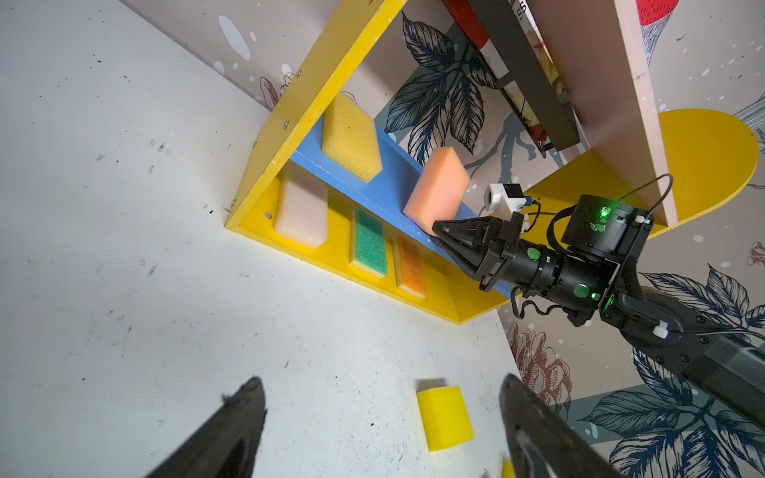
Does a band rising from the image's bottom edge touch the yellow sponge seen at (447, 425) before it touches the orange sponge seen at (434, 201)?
Yes.
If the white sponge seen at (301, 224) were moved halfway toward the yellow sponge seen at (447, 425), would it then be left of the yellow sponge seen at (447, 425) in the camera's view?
Yes.
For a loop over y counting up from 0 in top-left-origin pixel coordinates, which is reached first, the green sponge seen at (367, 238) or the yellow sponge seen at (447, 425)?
The green sponge.
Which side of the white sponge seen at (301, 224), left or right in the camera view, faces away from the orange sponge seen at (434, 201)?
Left.
